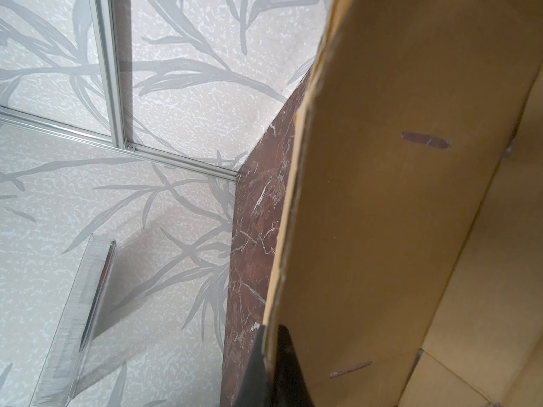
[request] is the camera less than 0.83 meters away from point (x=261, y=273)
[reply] yes
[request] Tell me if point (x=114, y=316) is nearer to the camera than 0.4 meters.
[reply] no
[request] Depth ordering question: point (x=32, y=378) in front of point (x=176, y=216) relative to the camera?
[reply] yes
